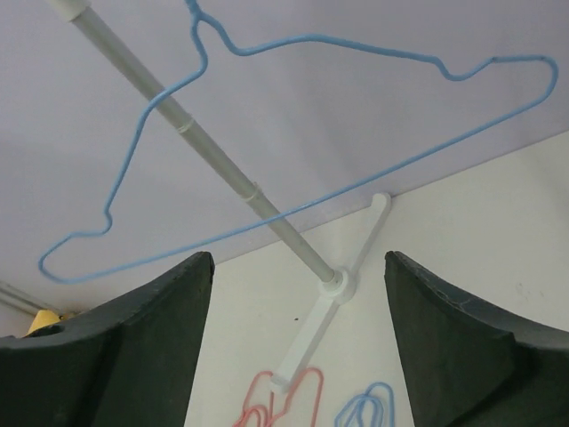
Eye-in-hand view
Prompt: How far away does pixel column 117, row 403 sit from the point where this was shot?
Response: 74mm

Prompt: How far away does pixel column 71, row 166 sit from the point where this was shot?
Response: 647mm

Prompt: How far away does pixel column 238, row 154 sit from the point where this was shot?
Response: 627mm

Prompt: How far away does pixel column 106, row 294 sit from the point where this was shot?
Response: 924mm

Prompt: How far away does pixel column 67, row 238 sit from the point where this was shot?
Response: 771mm

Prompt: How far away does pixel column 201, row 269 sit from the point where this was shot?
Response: 131mm

